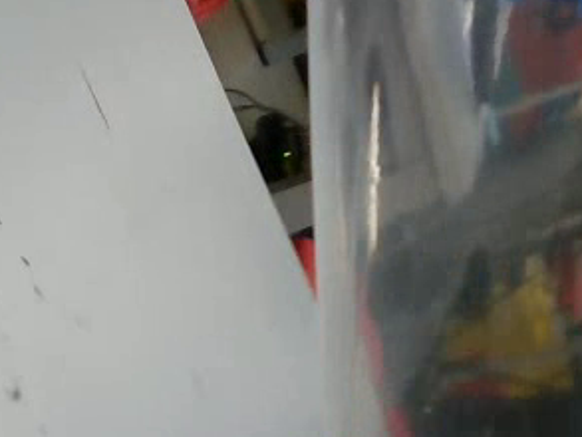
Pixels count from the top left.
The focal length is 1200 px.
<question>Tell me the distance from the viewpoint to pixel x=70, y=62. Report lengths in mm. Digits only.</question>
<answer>531</answer>
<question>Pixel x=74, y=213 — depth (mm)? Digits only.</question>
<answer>488</answer>
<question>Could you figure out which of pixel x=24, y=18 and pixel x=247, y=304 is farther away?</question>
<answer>pixel x=247, y=304</answer>
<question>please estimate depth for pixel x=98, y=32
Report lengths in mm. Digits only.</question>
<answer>568</answer>
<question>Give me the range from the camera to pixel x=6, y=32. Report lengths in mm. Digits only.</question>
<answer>487</answer>
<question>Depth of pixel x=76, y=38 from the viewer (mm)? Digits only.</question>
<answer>545</answer>
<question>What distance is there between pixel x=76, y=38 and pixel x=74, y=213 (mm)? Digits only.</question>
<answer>97</answer>
